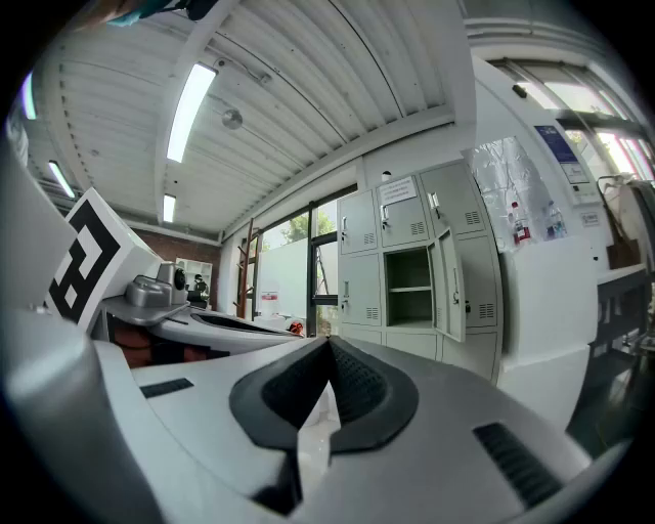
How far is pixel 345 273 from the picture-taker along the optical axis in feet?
3.28

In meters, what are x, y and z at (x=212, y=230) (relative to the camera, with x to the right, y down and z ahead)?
(-3.412, -0.882, 3.879)

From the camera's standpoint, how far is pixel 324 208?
7.586 ft

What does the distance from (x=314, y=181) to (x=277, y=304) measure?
67.58 inches

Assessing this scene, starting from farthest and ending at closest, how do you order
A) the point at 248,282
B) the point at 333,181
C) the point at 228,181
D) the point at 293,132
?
the point at 248,282 > the point at 228,181 > the point at 333,181 > the point at 293,132

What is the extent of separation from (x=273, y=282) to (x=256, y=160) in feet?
5.58

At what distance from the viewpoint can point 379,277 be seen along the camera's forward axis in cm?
85.4

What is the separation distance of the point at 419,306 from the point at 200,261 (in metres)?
4.99

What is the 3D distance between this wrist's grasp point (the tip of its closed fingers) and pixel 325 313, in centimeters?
206.0

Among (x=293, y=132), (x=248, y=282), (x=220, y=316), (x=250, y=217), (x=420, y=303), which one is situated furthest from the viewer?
(x=248, y=282)

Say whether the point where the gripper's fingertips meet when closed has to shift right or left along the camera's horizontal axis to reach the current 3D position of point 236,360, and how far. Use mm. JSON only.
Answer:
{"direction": "left", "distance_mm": 37}

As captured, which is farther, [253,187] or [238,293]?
[238,293]

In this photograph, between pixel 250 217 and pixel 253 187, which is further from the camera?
pixel 250 217

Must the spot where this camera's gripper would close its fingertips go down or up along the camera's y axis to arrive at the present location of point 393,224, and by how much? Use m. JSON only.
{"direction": "up", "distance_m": 0.264}

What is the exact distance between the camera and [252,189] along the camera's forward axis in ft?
7.97

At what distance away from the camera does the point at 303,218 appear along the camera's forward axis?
2.59m

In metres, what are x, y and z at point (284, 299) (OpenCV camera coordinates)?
(-0.749, 0.651, 2.506)

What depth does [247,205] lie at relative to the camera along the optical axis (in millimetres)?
2890

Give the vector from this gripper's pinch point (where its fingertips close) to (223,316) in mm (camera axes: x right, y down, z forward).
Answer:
(-94, 1, 21)

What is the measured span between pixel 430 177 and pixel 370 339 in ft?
3.28

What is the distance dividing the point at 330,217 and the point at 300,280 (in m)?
1.06

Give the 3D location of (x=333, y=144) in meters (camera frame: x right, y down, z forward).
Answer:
(0.058, -1.458, 1.675)

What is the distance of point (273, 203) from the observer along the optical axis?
256.4 centimetres

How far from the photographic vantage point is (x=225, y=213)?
308.1cm

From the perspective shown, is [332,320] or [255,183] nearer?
[332,320]

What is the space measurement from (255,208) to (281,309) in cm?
204.8

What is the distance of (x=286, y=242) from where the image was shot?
279.2 cm
